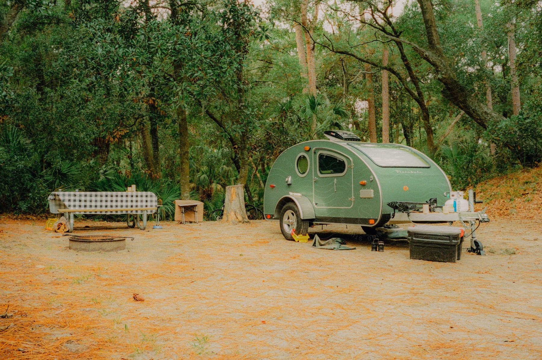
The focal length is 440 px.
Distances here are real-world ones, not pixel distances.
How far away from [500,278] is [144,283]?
14.4 ft

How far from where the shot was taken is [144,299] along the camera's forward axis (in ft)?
14.6

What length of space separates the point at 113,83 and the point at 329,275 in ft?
32.3

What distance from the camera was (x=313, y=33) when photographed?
2019 cm

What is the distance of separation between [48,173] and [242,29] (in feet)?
22.7

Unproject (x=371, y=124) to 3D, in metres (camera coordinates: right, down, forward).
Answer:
(5.35, -2.99, 23.52)

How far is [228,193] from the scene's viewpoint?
42.2ft

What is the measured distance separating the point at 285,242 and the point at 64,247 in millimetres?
4099

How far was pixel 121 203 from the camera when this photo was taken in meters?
11.2

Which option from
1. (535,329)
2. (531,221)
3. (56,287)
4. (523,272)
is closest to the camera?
(535,329)

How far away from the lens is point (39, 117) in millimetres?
12695

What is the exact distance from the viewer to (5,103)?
11.9 m

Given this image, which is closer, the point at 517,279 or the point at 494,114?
the point at 517,279

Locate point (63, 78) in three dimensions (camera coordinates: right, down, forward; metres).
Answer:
(-6.37, -3.13, 13.54)

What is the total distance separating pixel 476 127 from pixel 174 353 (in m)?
22.5

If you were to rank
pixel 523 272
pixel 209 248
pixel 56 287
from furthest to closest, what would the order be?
pixel 209 248, pixel 523 272, pixel 56 287

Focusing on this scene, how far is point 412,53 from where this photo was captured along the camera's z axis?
68.2 ft

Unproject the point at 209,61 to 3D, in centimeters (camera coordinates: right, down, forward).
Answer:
(-154, -298, 1109)

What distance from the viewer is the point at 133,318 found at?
3.81 metres

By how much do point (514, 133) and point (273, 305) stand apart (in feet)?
44.1

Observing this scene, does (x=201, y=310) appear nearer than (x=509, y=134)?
Yes

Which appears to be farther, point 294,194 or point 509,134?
point 509,134

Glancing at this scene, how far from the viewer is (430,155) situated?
17.5 meters
